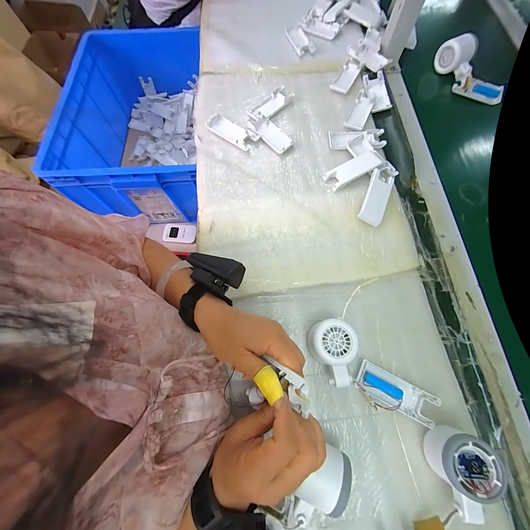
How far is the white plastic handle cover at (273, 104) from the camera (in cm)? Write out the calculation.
Endpoints: (254, 119), (287, 92)
Physical span ≈ 9.1 cm
Span in the image = √((287 - 254)² + (119 - 92)²) = 43 px
Focal length ≈ 230 px
Depth = focal length × physical span / span in the image = 230 × 9.1 / 43 = 48.7 cm
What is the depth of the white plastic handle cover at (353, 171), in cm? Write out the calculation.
Endpoints: (323, 181), (375, 151)
Physical span ≈ 10.8 cm
Span in the image = √((375 - 323)² + (181 - 151)²) = 60 px
Depth = focal length × physical span / span in the image = 230 × 10.8 / 60 = 41.4 cm
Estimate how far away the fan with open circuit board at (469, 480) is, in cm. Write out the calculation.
Endpoints: (427, 431), (484, 524)
Physical span ≈ 12.6 cm
Span in the image = √((484 - 427)² + (524 - 431)²) = 109 px
Depth = focal length × physical span / span in the image = 230 × 12.6 / 109 = 26.6 cm
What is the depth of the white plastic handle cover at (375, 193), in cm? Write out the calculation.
Endpoints: (388, 165), (369, 224)
Physical span ≈ 10.7 cm
Span in the image = √((388 - 369)² + (224 - 165)²) = 62 px
Depth = focal length × physical span / span in the image = 230 × 10.7 / 62 = 39.7 cm
